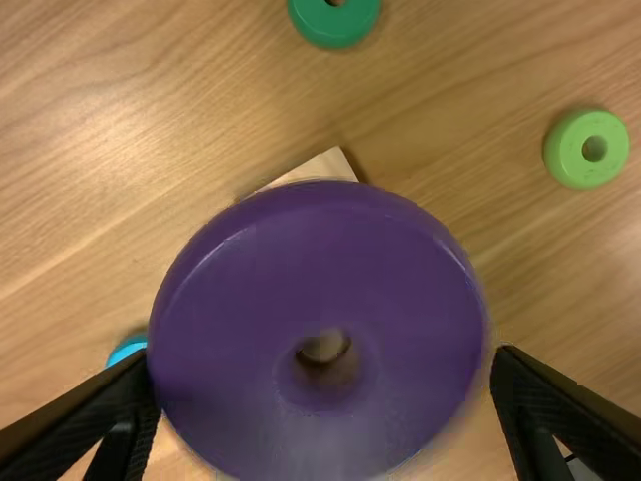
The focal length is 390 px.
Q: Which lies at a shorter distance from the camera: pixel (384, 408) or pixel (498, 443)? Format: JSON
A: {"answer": "pixel (384, 408)"}
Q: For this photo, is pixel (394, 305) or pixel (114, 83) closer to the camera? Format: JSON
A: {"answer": "pixel (394, 305)"}
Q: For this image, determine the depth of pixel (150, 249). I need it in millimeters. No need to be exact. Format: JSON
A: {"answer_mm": 276}
